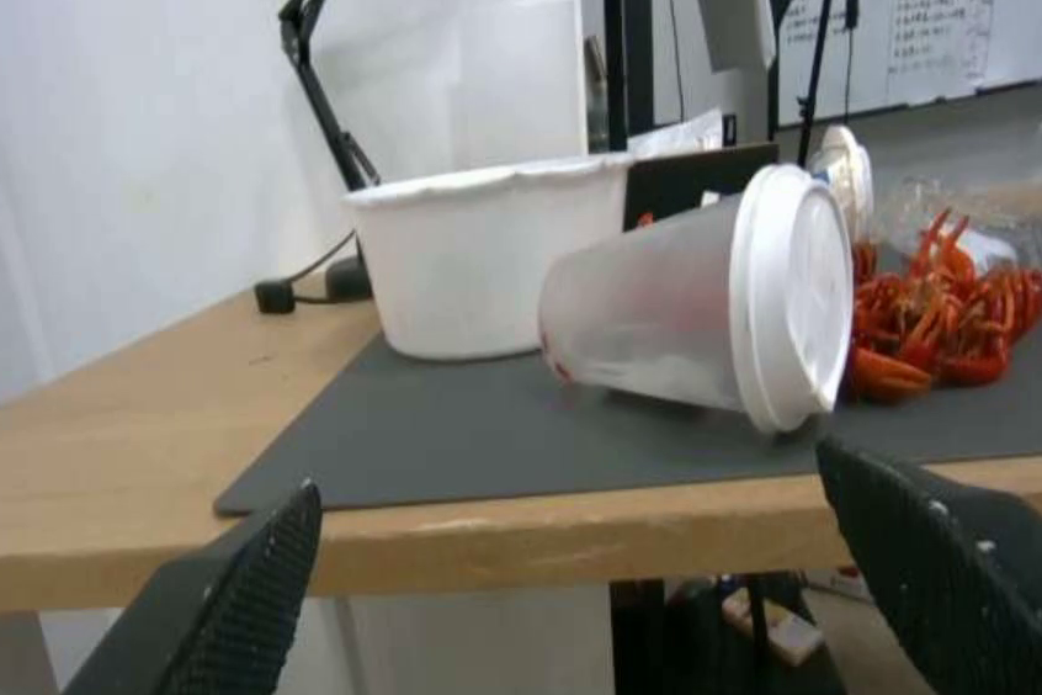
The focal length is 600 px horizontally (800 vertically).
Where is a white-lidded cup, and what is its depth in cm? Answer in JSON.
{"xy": [700, 303], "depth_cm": 25.5}
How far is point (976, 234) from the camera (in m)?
0.402
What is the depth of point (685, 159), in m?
0.697
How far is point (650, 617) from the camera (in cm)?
132.9
